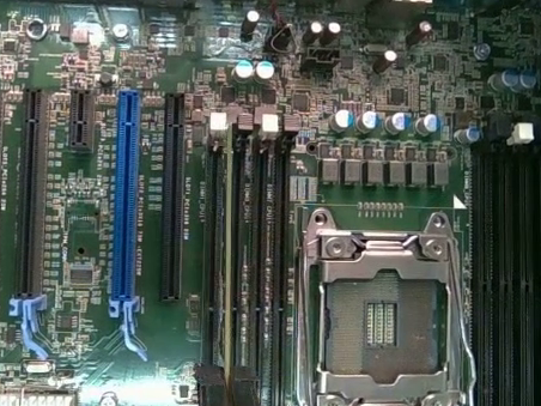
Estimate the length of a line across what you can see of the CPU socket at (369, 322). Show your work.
Real size ≈ 7.9 cm
Edges: (295, 320), (463, 326)
Size in the image = √((463 - 295)² + (326 - 320)²) = 168 px
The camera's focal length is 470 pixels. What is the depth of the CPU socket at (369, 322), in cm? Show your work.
Depth = focal length × real size / size in the image = 470 × 7.9 / 168 = 22.1 cm
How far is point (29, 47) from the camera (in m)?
0.213
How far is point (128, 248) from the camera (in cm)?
20.2
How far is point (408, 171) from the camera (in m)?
0.216
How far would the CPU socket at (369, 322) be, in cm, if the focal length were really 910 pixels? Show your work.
Depth = focal length × real size / size in the image = 910 × 7.9 / 168 = 42.8 cm
